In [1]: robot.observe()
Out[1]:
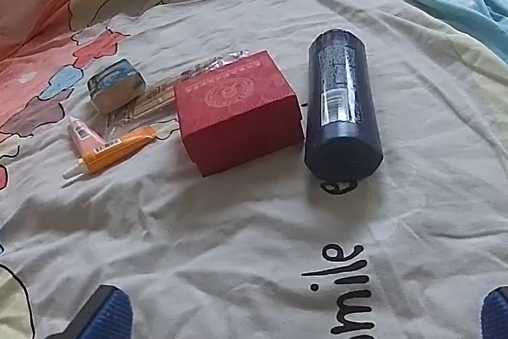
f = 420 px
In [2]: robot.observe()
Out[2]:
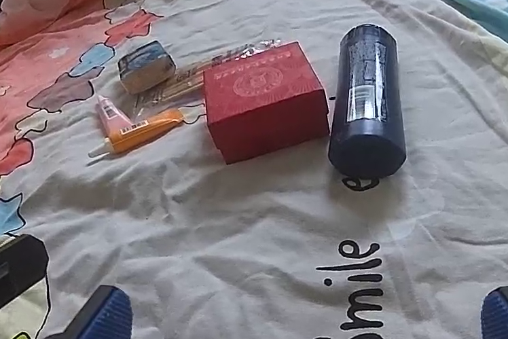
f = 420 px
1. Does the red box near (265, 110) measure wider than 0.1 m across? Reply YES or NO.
NO.
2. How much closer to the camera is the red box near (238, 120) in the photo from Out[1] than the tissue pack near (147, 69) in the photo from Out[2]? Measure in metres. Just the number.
0.088
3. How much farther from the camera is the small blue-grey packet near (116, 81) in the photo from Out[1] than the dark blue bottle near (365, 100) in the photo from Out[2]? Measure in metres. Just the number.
0.077
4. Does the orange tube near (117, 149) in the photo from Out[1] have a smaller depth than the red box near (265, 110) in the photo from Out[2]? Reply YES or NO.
NO.
